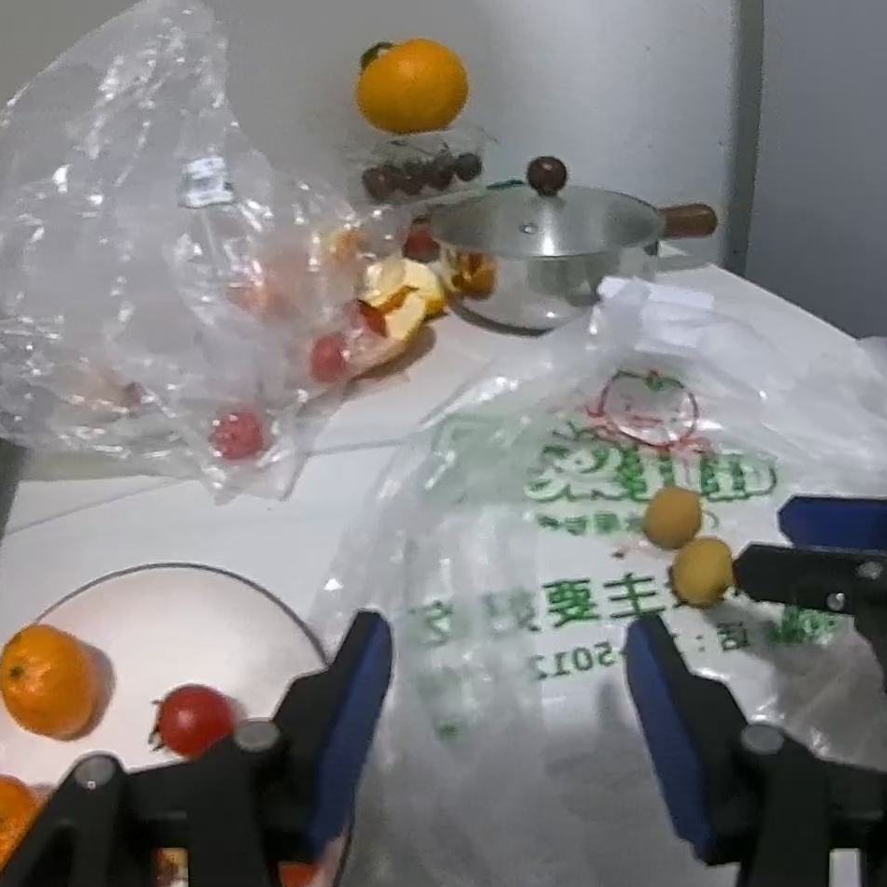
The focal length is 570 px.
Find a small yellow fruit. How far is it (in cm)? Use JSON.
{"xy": [671, 520], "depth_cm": 22.7}
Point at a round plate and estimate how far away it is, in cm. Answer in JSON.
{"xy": [162, 625], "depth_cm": 19.8}
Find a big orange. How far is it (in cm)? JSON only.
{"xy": [411, 85], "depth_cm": 38.2}
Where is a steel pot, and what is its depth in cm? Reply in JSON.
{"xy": [525, 254], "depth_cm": 32.8}
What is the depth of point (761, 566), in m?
0.159
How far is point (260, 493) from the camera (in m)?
0.277
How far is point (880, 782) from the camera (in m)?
0.066
